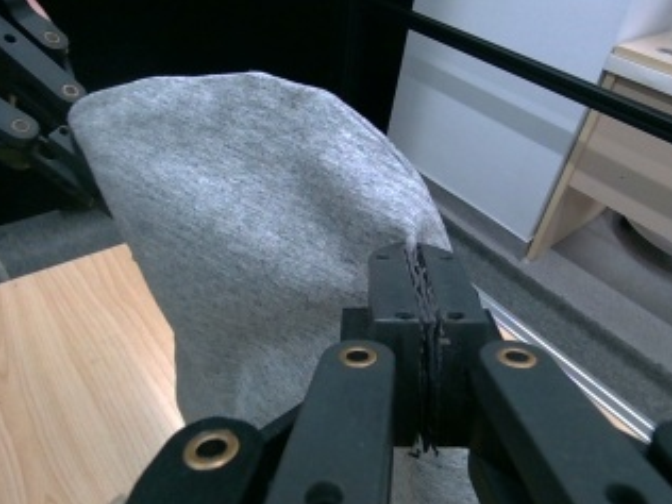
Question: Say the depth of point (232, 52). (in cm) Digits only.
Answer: 135.3

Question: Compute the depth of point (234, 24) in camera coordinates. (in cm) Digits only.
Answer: 130.0

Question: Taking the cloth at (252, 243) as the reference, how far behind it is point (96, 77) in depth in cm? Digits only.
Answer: 104.0

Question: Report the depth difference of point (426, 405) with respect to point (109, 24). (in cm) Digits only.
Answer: -103.8

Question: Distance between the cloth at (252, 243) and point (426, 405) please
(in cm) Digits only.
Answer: 6.4

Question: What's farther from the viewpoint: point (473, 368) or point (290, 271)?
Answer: point (290, 271)

